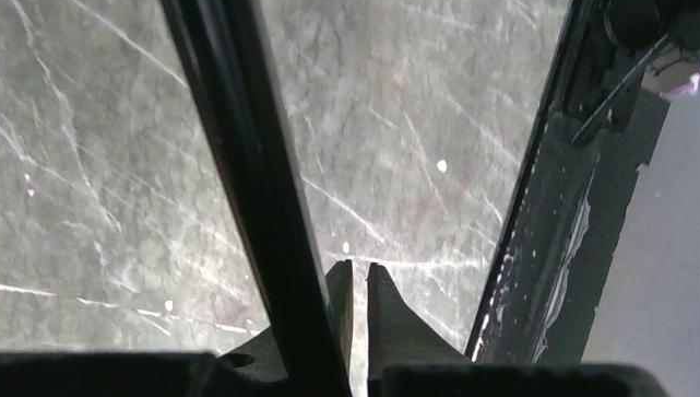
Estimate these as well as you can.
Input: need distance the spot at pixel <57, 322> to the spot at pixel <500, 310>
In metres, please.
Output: approx 0.360 metres
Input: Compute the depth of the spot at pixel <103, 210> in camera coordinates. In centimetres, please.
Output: Roughly 35.0 centimetres from the viewpoint.
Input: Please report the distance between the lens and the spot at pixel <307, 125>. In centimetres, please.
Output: The depth is 37.4 centimetres.
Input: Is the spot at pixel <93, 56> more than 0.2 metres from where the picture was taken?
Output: yes
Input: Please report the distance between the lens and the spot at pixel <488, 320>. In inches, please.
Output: Around 16.6 inches.
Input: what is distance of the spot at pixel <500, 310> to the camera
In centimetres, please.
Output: 42.5 centimetres or so.
